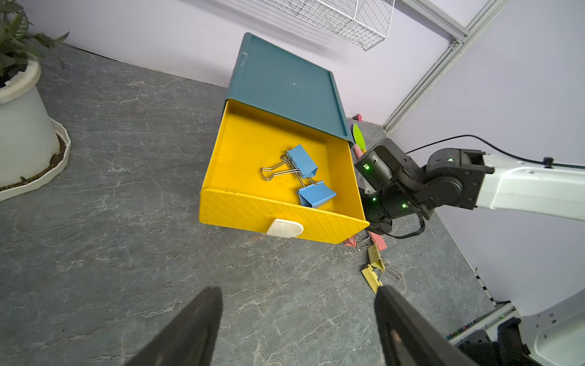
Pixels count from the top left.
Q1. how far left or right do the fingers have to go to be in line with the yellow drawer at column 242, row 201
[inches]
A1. Left 1.9 inches

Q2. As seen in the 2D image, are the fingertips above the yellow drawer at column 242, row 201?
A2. No

